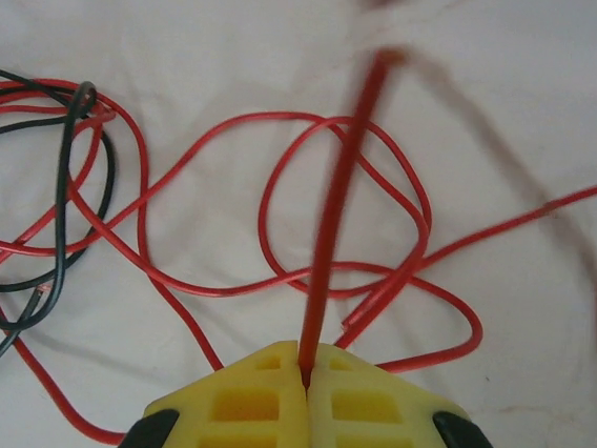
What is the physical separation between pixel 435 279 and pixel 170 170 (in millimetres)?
119

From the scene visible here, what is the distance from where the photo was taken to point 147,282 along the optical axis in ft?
0.543

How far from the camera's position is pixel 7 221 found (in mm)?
186

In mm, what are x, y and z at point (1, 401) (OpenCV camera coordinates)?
(-113, 67, 157)

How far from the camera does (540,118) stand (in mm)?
166

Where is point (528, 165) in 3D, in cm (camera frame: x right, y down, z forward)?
(9.0, -2.3, 16.0)

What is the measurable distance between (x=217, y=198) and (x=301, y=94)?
6.2 cm

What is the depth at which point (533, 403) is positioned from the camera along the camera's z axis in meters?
0.131

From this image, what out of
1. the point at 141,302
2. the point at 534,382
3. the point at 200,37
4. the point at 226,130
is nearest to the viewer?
the point at 534,382

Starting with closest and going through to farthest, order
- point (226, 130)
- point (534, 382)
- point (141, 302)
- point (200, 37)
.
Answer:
point (534, 382) < point (141, 302) < point (226, 130) < point (200, 37)

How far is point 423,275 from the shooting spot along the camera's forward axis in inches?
5.93

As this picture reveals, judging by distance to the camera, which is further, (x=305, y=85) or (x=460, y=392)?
(x=305, y=85)

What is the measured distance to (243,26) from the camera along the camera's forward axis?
0.209 m

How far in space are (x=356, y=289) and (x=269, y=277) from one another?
3.3cm

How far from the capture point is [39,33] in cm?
23.0

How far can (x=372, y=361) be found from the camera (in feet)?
0.468

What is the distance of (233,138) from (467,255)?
0.109 metres

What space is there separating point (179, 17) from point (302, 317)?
0.564 ft

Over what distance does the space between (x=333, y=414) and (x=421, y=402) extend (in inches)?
0.57

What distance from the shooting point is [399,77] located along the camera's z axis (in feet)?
0.602

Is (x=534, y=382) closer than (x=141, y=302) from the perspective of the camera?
Yes

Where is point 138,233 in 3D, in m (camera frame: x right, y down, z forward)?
(-0.067, 0.004, 0.173)

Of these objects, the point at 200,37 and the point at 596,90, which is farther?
the point at 200,37
